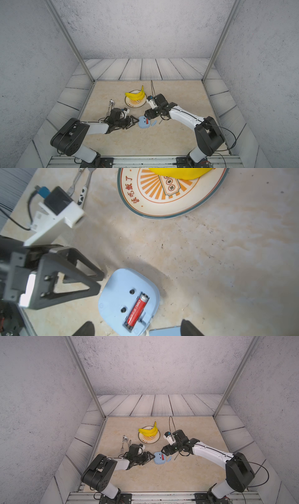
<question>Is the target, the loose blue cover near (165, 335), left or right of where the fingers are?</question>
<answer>right</answer>
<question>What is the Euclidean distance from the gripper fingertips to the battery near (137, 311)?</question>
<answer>75mm</answer>
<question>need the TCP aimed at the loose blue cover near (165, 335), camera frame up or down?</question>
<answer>down</answer>
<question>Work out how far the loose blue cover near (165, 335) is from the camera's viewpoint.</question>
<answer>183mm</answer>
